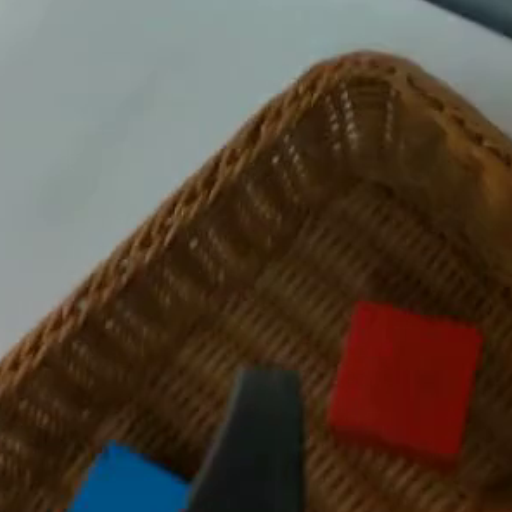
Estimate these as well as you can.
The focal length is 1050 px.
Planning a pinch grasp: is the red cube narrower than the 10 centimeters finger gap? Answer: Yep.
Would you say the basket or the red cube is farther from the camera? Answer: The basket.
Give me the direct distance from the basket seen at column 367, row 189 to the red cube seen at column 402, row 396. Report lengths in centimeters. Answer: 11.2 centimeters.
